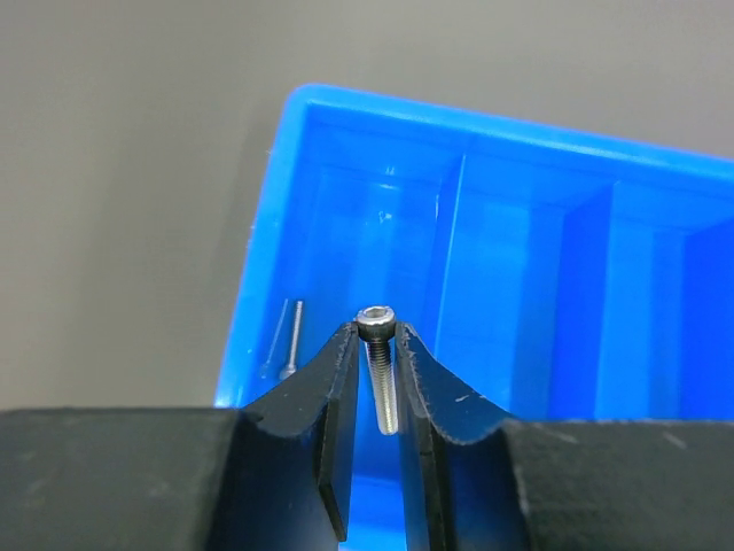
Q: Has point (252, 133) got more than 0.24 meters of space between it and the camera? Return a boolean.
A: True
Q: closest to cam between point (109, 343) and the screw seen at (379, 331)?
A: The screw seen at (379, 331).
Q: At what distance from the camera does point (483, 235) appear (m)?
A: 0.284 meters.
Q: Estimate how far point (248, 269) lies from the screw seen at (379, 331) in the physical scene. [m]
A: 0.080 meters.
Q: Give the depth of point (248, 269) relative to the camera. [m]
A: 0.197 meters.
